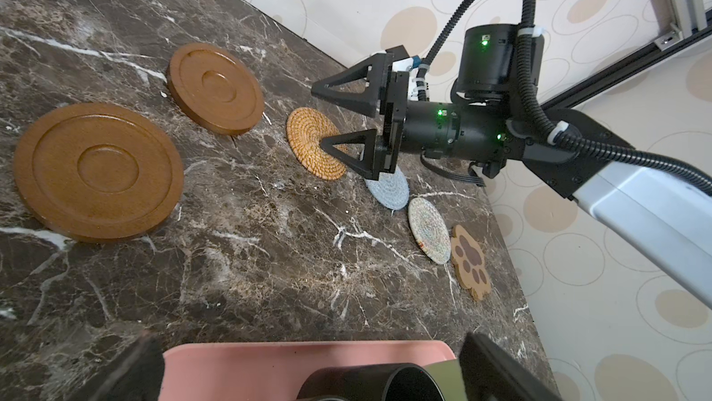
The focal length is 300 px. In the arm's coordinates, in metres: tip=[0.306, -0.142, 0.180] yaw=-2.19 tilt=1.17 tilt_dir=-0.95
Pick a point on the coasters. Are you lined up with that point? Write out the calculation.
Coasters: at (98, 171)
Spot straight below the gripper: (154, 382)
Gap right in the picture: about -0.077 m
Gap up in the picture: about 0.129 m
Picture right, in the arm's axes = (cos(yaw), sin(yaw)) = (cos(-2.19), sin(-2.19)) = (-0.580, -0.814)
Picture up, in the arm's axes = (-sin(yaw), cos(yaw)) = (0.814, -0.580)
Move = gap right * picture right + gap up * picture up = -0.077 * (-0.580, -0.814) + 0.129 * (0.814, -0.580) = (0.150, -0.012) m
Target = tip + move = (0.306, -0.142) + (0.150, -0.012) = (0.456, -0.154) m
Distance to move = sqrt(0.150^2 + (-0.012)^2) = 0.150 m
Lined up (within 0.02 m)? 0.150 >= 0.02, so no
